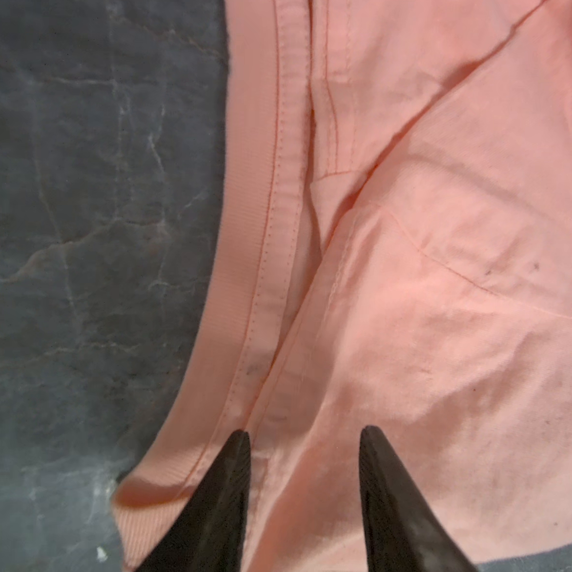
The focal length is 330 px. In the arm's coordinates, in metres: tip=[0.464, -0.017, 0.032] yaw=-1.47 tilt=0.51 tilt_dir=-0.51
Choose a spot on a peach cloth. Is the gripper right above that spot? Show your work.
Peach cloth: pixel (493, 275)
Going straight down, the gripper lands at: (296, 441)
Offset right in the image: about 0.072 m
Offset up in the image: about 0.046 m
Image right, in the arm's axes = (cos(yaw), sin(yaw)) = (cos(-1.47), sin(-1.47)) = (0.101, -0.995)
Image up, in the arm's axes = (-sin(yaw), cos(yaw)) = (0.995, 0.101)
Move = offset right * image right + offset up * image up = 0.072 * (0.101, -0.995) + 0.046 * (0.995, 0.101) = (0.053, -0.067) m
Target = tip + move = (0.464, -0.017) + (0.053, -0.067) = (0.517, -0.084) m
Length of the move = sqrt(0.053^2 + (-0.067)^2) = 0.085 m
Lined up (within 0.02 m)? 0.085 >= 0.02, so no
